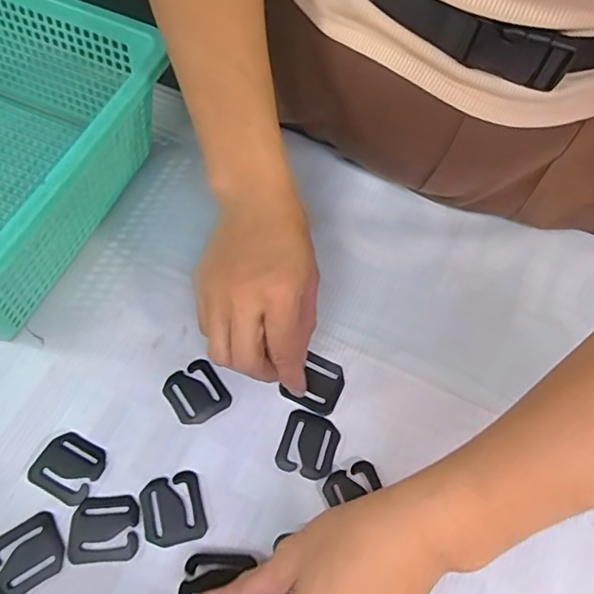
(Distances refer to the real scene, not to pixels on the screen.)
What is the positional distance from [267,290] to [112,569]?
18.1 cm

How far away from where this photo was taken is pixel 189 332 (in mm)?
368

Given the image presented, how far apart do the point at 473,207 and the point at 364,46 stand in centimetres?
15.8

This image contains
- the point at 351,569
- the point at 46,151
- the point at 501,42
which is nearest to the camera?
the point at 351,569

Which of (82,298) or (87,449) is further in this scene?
(82,298)

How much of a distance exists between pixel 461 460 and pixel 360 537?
55mm

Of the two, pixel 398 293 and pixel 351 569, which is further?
pixel 398 293

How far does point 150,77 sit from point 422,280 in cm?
23.4

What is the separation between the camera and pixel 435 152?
0.331 meters

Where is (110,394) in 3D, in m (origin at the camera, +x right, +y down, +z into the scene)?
(-0.122, 0.063, 0.346)

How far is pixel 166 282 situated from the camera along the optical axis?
38.4cm

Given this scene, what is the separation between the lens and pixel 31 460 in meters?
0.324

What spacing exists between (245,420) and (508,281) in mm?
223

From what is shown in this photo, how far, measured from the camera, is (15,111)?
44.7cm

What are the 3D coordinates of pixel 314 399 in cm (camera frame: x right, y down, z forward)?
(1.2, 6.7, 34.8)

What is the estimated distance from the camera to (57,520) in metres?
0.310

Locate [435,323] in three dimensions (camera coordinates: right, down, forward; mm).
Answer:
(100, 19, 381)

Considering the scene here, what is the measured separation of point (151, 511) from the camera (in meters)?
0.313

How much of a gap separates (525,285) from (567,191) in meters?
0.074

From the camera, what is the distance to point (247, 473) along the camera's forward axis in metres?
0.328

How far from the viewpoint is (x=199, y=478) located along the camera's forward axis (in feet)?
1.065

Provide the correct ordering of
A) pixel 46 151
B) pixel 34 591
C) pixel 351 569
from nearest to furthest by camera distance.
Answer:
pixel 351 569 < pixel 34 591 < pixel 46 151
